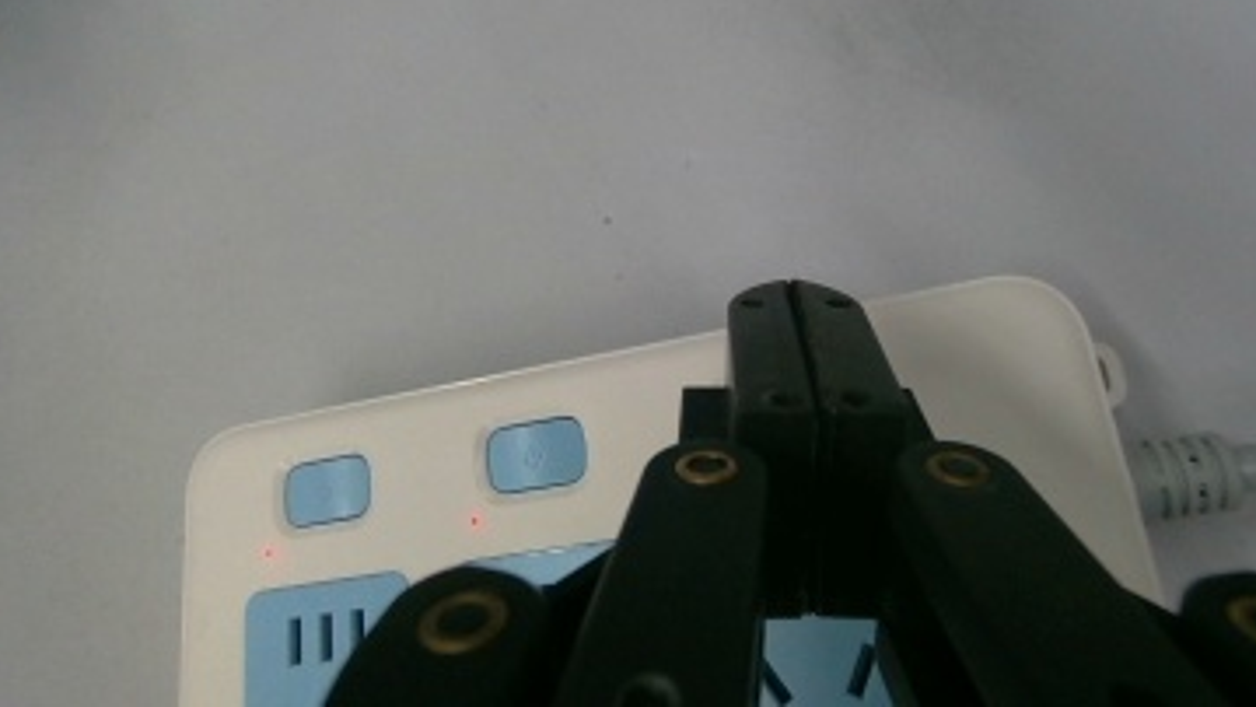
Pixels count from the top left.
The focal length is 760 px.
In camera coordinates, the blue button at <537, 453> has a depth of 5 inches.
In this image, the depth of the power strip is roughly 5 inches.
